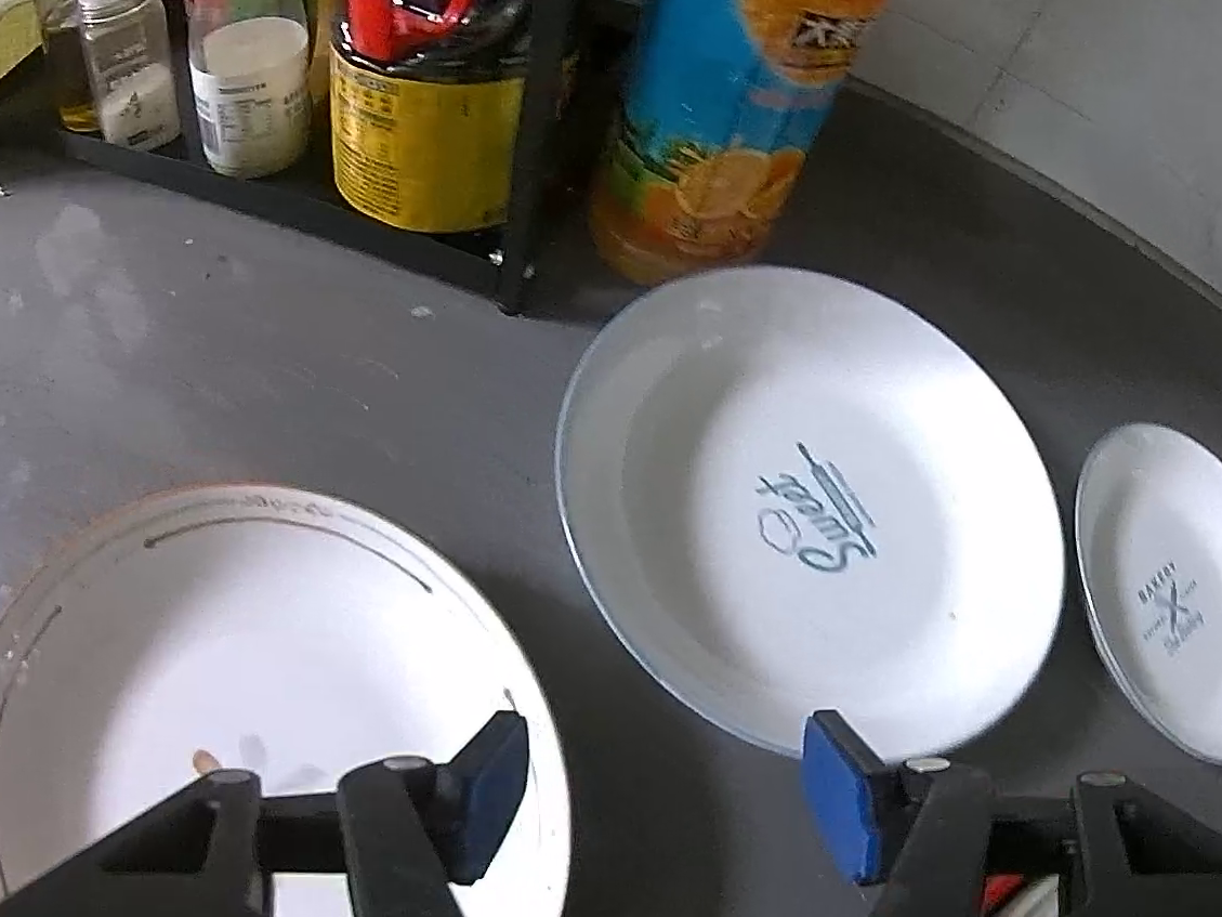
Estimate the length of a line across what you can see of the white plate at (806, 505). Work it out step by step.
Physical size ≈ 20.5 cm
Opposite edges: (614, 319), (1005, 710)
Apparent size = √((1005 - 614)² + (710 - 319)²) = 553 px
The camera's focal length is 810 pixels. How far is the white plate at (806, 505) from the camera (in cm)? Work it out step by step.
Depth = focal length · physical size / apparent size = 810 · 20.5 / 553 = 30.0 cm
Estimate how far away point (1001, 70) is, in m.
0.364
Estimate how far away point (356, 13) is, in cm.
22.2
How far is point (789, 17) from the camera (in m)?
0.220
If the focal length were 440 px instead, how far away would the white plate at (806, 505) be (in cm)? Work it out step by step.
Depth = focal length · physical size / apparent size = 440 · 20.5 / 553 = 16.3 cm
